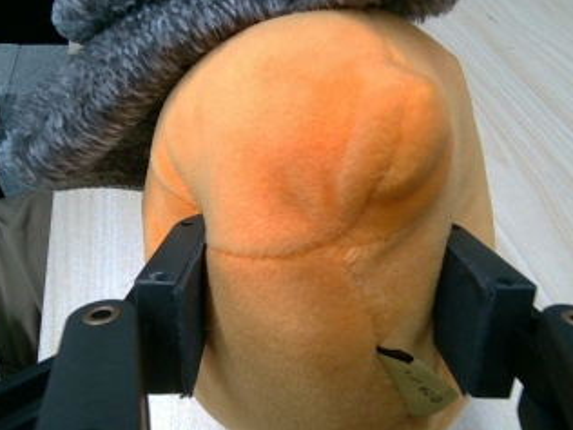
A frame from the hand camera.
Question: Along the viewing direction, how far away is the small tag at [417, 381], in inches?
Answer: In this image, the depth of the small tag at [417, 381] is roughly 2.9 in.

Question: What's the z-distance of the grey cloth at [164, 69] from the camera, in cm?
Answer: Seen from the camera, the grey cloth at [164, 69] lies at a depth of 10.3 cm.

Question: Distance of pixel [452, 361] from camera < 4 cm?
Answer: no

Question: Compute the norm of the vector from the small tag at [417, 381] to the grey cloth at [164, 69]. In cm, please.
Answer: The small tag at [417, 381] and the grey cloth at [164, 69] sit about 9.5 cm from each other.

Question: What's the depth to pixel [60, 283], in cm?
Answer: The z-distance from the camera to pixel [60, 283] is 18.5 cm.

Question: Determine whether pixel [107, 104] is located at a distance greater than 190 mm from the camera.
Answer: no

